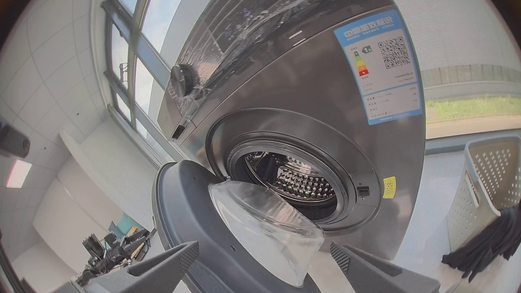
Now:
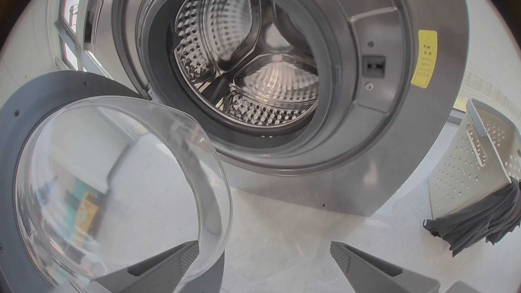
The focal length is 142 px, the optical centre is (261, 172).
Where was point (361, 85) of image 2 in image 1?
[358, 198]
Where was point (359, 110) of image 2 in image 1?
[360, 206]
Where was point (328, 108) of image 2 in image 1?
[343, 206]
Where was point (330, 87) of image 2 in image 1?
[343, 199]
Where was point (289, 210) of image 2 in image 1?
[328, 257]
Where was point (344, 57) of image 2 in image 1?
[348, 189]
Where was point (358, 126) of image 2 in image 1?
[362, 211]
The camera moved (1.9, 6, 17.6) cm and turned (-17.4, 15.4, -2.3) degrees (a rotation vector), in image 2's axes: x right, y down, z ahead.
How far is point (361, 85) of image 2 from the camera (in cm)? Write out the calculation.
Match in image 1: (358, 198)
Lens distortion: too large to triangulate
Estimated depth ≈ 10.6 cm
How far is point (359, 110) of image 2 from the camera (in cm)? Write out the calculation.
Match in image 1: (360, 206)
Lens distortion: too large to triangulate
Estimated depth ≈ 13.0 cm
